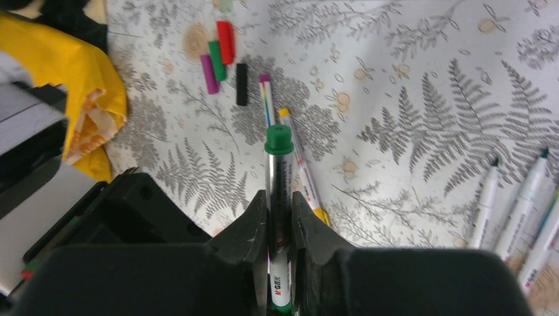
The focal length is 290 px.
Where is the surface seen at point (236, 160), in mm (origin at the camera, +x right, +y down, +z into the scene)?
(-51, 0, 318)

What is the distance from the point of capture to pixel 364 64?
0.760 feet

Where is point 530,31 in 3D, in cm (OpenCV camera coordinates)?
(15.7, -8.2, 17.9)

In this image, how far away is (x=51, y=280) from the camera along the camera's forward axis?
0.105 feet

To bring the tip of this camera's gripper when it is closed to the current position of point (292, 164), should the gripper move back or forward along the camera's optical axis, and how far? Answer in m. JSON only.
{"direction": "back", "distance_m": 0.037}

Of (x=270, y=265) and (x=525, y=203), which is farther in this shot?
(x=525, y=203)

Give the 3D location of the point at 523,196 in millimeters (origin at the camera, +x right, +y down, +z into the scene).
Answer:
(165, 24, 193)

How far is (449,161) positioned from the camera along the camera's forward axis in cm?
21.6

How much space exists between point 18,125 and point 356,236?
248 mm

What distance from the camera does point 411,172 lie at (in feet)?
0.758

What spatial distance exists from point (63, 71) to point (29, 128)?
33.5cm

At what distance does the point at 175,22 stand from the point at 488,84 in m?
0.308

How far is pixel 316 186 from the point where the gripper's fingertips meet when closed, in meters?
0.131

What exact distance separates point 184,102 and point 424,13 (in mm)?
259

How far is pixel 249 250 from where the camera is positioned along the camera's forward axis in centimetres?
7.3

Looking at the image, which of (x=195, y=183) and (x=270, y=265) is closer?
(x=270, y=265)

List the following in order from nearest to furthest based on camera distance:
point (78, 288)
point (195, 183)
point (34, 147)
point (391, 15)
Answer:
point (78, 288), point (34, 147), point (391, 15), point (195, 183)

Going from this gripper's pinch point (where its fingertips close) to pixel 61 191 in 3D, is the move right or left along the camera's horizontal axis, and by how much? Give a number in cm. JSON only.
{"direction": "left", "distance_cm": 10.4}

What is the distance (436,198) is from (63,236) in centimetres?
24.1

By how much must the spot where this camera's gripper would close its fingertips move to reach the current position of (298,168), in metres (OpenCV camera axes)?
(0.017, -0.012, 0.130)

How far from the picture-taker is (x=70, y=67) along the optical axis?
35.3cm

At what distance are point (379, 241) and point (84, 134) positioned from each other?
389mm

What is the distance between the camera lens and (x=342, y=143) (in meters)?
0.254

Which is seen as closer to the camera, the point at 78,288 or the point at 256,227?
the point at 78,288

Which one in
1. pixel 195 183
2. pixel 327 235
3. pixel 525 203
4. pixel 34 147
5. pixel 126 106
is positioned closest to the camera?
pixel 327 235

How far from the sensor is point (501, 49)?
18.7 cm

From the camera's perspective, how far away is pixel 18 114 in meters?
0.099
